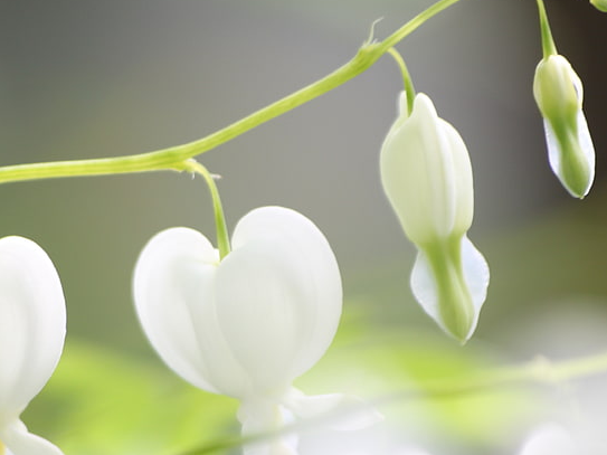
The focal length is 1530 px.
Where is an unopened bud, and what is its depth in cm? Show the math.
Position in the image: (565, 124)
Opposite edges: (549, 56), (581, 197)
Size in pixels = sqrt((581 - 549)**2 + (197 - 56)**2) = 145 px
True size ~ 1.3 cm
Depth = focal length * true size / size in pixels = 1530 * 1.3 / 145 = 13.7 cm
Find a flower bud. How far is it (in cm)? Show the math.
Position in the image: (436, 214)
Opposite edges: (402, 93), (463, 341)
Size in pixels = sqrt((463 - 402)**2 + (341 - 93)**2) = 255 px
True size ~ 2.3 cm
Depth = focal length * true size / size in pixels = 1530 * 2.3 / 255 = 13.8 cm
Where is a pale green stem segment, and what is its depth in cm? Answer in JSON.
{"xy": [216, 207], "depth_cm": 15.3}
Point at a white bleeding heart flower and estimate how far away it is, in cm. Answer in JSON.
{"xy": [245, 323], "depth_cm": 14.6}
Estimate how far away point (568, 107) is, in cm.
14.0
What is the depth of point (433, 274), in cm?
13.8
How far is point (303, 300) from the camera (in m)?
0.145
